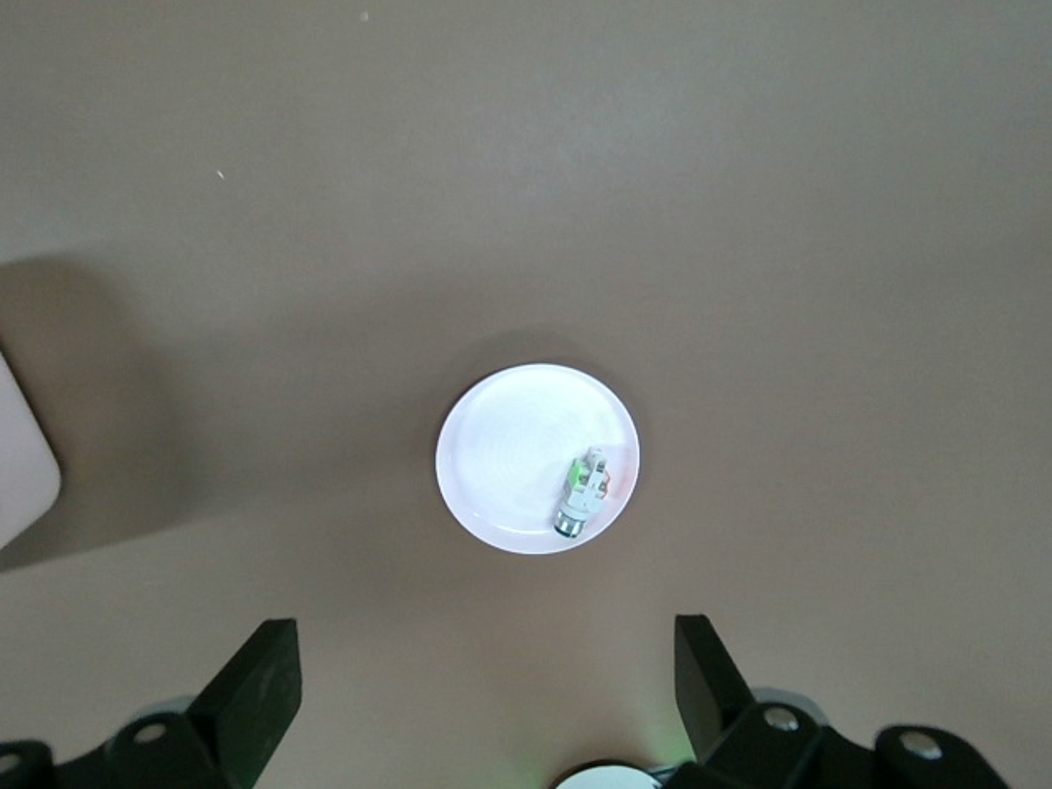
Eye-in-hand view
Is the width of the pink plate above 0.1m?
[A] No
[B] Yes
B
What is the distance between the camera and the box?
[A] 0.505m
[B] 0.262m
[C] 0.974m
A
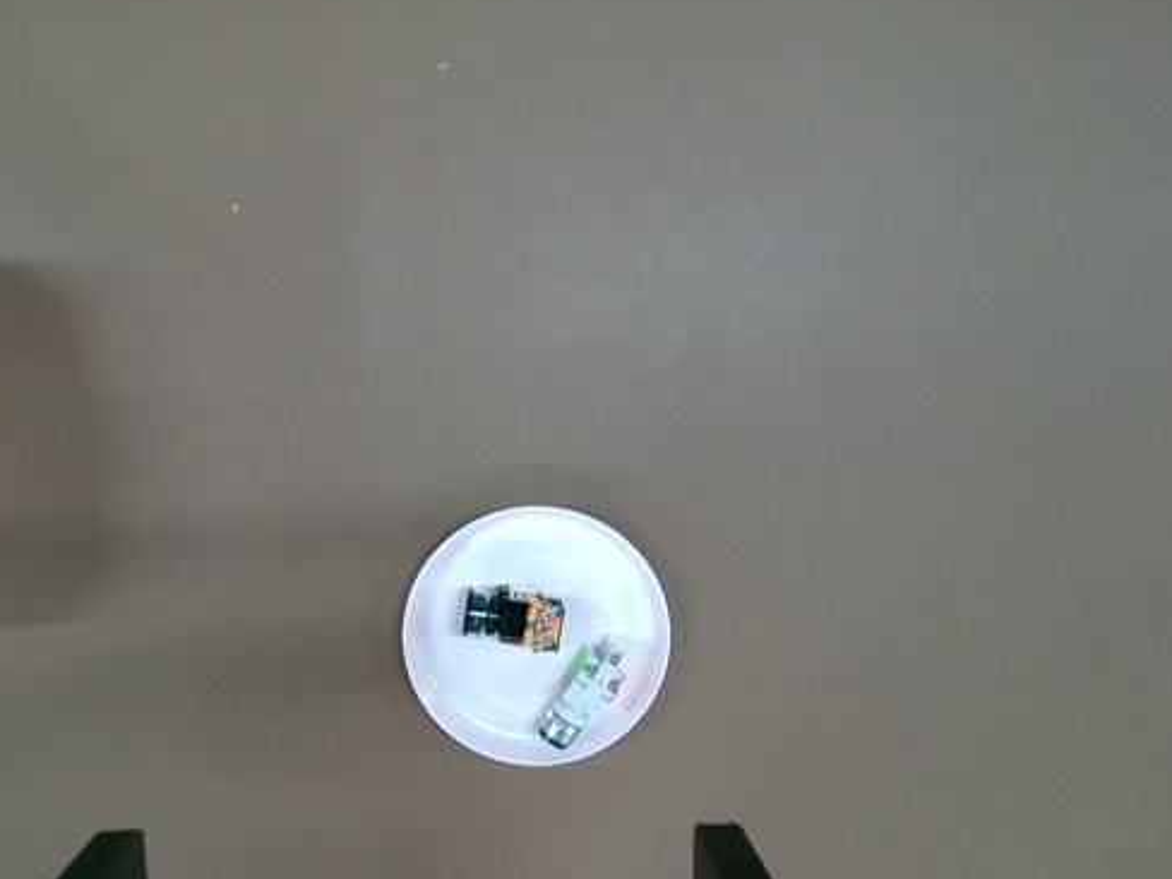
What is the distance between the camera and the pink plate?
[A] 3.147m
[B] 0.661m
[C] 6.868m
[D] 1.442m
B
